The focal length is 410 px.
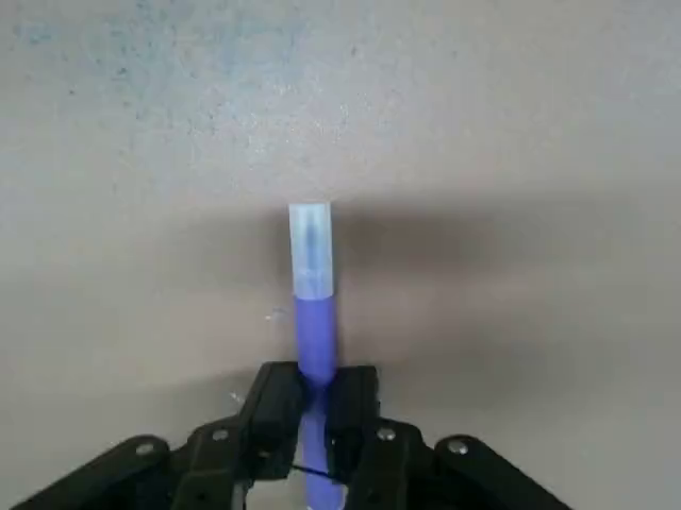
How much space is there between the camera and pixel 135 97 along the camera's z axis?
0.153m

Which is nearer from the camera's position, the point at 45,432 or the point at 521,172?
the point at 521,172

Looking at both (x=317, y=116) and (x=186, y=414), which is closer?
(x=317, y=116)

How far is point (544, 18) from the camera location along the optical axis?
143mm

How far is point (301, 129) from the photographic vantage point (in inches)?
6.02

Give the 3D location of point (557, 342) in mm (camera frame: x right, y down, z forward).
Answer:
(86, 34, 165)

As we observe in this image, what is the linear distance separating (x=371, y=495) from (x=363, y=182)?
4.20 inches

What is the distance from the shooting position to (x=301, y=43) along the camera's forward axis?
0.484 ft

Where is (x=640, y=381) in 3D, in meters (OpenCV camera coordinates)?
(0.121, 0.050, 0.167)

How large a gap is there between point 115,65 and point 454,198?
136 millimetres

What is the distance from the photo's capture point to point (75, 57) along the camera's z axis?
5.95 inches

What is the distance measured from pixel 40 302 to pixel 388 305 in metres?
0.144

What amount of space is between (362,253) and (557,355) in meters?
0.089

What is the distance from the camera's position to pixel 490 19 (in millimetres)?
144

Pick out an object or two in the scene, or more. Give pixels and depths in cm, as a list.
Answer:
- marker (314, 308): 14.2 cm

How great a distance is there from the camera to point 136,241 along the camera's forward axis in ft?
0.534

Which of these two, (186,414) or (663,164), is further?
(186,414)

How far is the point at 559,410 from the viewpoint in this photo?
0.170m
